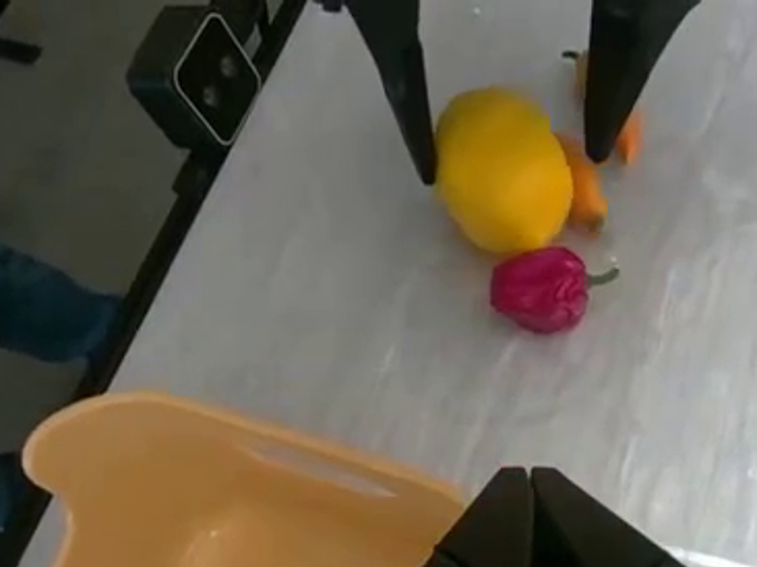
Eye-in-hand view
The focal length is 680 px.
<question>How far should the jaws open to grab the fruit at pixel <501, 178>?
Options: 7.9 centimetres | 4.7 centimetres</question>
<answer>4.7 centimetres</answer>
